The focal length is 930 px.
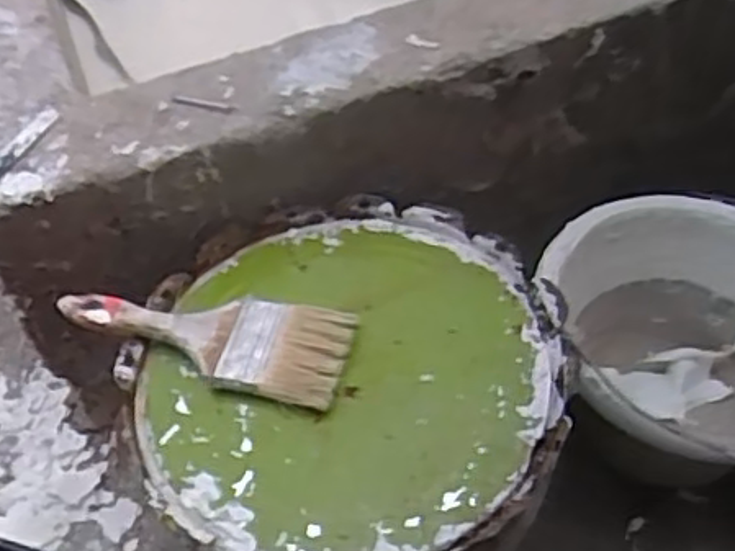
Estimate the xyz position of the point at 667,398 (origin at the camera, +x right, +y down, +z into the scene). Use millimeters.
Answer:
(279, 114, 854)

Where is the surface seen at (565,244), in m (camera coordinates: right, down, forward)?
(0.166, -0.026, 0.773)

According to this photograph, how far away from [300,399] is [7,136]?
0.30 m

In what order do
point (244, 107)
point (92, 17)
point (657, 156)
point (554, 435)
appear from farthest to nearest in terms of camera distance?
point (92, 17) → point (657, 156) → point (244, 107) → point (554, 435)

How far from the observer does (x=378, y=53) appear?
2.395ft

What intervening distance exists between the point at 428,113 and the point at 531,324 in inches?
7.56

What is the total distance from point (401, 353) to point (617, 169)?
34.7 centimetres

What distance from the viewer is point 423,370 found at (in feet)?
2.09

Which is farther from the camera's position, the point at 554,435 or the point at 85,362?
the point at 85,362

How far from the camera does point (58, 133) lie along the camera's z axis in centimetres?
69.5

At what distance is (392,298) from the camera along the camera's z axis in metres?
0.68

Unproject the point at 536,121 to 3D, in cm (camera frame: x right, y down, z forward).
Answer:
(14.2, -13.0, 78.0)

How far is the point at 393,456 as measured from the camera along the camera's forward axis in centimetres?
60.1

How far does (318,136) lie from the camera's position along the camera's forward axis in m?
0.71

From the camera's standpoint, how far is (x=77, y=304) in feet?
2.19

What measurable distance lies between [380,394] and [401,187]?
0.21 metres

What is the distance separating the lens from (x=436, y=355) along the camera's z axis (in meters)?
0.64

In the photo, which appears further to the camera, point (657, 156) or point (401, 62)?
point (657, 156)

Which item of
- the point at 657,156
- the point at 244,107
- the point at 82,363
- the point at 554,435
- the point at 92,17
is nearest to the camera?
the point at 554,435

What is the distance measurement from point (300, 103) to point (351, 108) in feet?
0.13

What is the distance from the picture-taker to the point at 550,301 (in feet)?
2.18

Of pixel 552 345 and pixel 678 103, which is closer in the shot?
pixel 552 345

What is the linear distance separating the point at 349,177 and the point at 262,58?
115 mm
